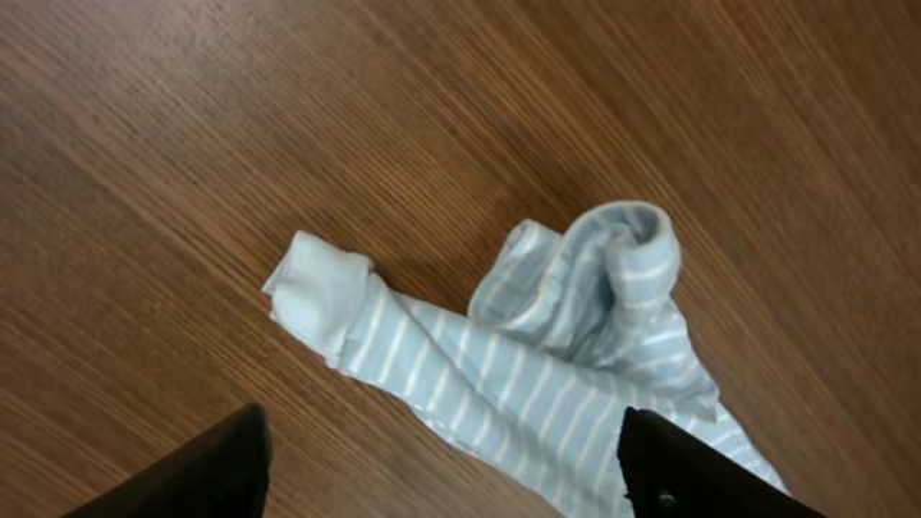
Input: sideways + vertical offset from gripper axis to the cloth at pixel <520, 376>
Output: 1.0 inches right and 1.7 inches down.
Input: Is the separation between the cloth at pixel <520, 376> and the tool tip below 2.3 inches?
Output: No.
